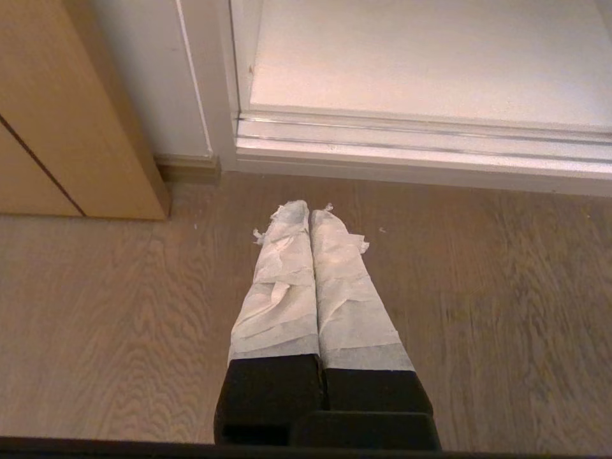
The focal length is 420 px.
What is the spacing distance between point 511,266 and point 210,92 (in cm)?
63.1

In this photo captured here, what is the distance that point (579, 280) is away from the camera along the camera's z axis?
2.668 ft

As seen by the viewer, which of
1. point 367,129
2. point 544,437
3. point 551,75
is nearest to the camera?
point 544,437

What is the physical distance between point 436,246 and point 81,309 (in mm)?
670

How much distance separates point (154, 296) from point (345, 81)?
57.7 cm

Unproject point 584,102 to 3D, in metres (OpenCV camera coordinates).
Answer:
(0.563, -0.258, 0.898)

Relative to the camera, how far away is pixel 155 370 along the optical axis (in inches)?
26.42

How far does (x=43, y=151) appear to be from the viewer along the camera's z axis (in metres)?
0.572

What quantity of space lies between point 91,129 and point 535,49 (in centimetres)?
93.3

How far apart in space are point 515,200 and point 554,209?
0.077m

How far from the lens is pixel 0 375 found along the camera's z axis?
2.107 ft

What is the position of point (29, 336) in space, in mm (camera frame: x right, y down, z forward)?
(-483, 187, 673)

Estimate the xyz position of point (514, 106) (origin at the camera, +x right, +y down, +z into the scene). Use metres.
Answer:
(0.418, -0.249, 0.881)

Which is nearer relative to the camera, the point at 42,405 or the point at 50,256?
the point at 42,405

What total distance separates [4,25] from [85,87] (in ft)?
0.312

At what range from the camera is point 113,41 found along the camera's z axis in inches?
21.16

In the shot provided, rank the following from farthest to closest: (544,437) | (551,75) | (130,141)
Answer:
(551,75)
(544,437)
(130,141)

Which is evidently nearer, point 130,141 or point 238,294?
point 130,141

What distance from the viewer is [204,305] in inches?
28.62

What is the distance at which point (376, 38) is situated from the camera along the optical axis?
93.8 centimetres

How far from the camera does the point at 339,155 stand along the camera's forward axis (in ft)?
2.674

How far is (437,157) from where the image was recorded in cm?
82.2

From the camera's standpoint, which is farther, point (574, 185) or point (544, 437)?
point (574, 185)
